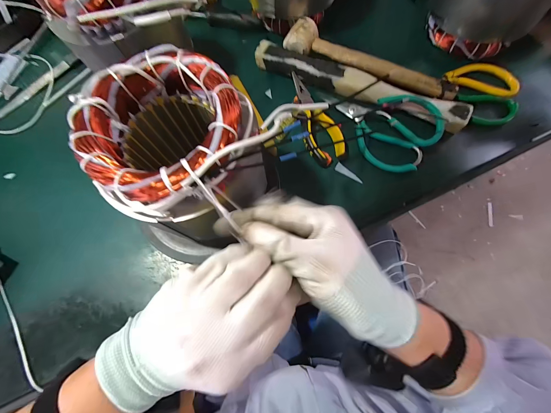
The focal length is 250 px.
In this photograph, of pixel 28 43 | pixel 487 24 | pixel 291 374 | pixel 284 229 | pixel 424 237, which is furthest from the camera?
pixel 424 237

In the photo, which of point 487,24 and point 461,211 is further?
point 461,211

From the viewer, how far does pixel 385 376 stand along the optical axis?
0.741 feet

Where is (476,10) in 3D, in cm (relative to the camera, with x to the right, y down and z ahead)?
(28.9, -28.2, 35.5)

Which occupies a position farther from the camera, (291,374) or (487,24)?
(487,24)

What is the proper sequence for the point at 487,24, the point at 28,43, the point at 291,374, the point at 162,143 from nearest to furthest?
1. the point at 162,143
2. the point at 291,374
3. the point at 487,24
4. the point at 28,43

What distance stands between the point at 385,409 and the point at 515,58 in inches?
24.64

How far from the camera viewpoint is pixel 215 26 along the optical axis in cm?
44.4

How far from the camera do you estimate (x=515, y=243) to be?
1.071 m

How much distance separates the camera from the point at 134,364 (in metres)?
0.172

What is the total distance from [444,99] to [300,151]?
22.0cm

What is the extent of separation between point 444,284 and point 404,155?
3.355 feet

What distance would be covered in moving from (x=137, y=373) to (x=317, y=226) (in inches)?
6.40

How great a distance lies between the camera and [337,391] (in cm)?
29.3

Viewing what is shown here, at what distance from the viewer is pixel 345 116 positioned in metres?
0.375

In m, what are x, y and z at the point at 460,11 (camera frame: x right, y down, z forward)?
(0.272, -0.288, 0.365)

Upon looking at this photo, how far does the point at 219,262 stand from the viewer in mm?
169

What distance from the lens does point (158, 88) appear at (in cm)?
23.2

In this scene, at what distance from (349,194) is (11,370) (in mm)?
477

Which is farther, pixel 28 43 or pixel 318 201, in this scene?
pixel 28 43

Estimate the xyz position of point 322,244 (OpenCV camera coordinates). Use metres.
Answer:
(0.034, 0.028, 0.178)

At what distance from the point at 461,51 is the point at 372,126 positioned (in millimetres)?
208

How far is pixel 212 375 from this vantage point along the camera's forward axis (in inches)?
5.62
